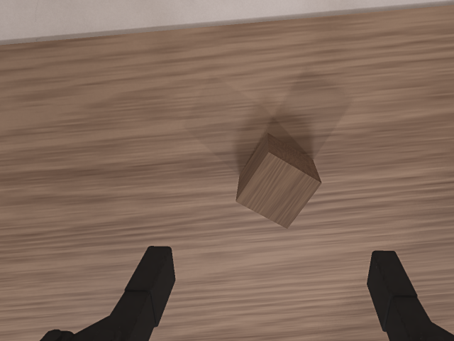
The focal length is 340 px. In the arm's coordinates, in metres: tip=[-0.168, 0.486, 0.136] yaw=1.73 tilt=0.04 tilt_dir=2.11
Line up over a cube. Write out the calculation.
Cube: at (277, 181)
Spot straight below the gripper: (268, 189)
Gap right in the picture ≈ 0.006 m
Gap up in the picture ≈ 0.005 m
Picture right, in the arm's axes = (cos(yaw), sin(yaw)) = (cos(1.73), sin(1.73)) = (-0.159, 0.987)
Picture up, in the arm's axes = (-sin(yaw), cos(yaw)) = (-0.987, -0.159)
Move = gap right × picture right + gap up × picture up = 0.006 × (-0.159, 0.987) + 0.005 × (-0.987, -0.159) = (-0.006, 0.005) m
Goal = tip + move = (-0.168, 0.486) + (-0.006, 0.005) = (-0.174, 0.491) m
Distance to move = √((-0.006)² + 0.005²) = 0.008 m
Lined up to begin with (within 0.02 m)? 0.008 < 0.02, so yes
